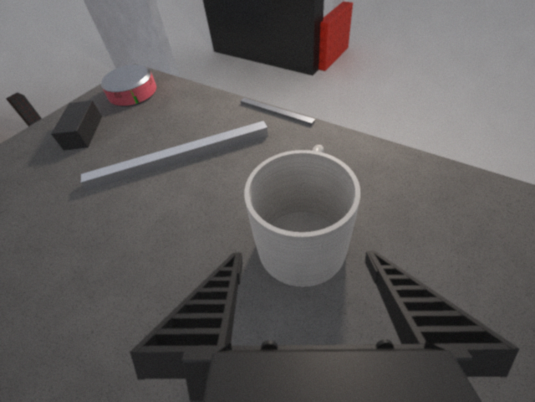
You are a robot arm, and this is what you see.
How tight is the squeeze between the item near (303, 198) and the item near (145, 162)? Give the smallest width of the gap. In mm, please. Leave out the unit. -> 122
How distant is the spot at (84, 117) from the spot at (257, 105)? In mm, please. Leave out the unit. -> 262
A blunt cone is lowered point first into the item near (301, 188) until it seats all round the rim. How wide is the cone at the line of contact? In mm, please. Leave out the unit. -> 88
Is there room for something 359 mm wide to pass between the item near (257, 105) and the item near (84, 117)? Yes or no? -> No.
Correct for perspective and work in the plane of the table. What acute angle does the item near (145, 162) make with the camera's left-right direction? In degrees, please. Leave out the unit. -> 20
